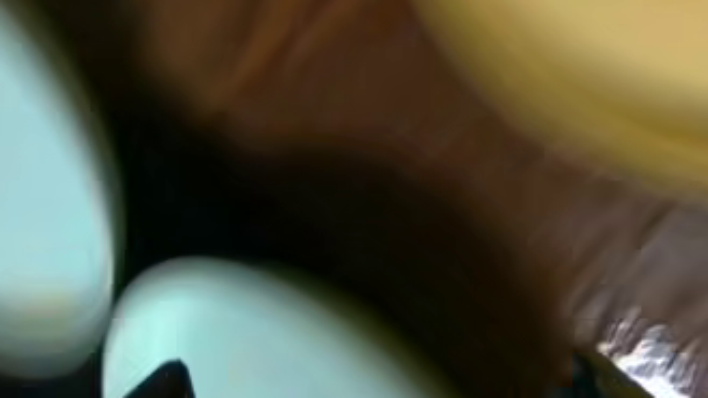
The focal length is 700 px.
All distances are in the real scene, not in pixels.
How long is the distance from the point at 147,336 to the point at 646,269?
0.611 ft

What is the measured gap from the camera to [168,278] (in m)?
0.264

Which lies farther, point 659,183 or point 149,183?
point 149,183

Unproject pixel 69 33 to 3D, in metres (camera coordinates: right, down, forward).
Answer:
(-0.110, -0.064, 0.267)

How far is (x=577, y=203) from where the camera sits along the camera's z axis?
0.653 feet

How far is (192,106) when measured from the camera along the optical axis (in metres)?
0.249

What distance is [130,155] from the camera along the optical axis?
0.269m

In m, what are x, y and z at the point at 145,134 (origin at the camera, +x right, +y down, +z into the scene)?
(-0.079, -0.025, 0.263)

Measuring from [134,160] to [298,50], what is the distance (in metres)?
0.087

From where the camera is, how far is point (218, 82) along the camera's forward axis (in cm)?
24.2

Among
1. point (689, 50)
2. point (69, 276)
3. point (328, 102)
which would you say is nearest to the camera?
point (689, 50)

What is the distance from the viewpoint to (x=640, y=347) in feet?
0.671

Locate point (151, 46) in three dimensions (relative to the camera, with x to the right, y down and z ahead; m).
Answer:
(-0.073, -0.056, 0.250)

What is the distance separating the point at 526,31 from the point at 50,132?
18.2 centimetres

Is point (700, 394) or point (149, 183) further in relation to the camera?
point (149, 183)

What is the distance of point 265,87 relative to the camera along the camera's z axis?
0.234 meters

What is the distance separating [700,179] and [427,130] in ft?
0.252

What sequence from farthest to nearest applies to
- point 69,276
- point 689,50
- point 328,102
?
1. point 69,276
2. point 328,102
3. point 689,50

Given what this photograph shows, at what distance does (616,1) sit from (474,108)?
0.164 feet

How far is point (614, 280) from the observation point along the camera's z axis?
0.201 meters

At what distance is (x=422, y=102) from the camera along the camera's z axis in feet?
0.690

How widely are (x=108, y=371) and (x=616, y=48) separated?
23.7cm
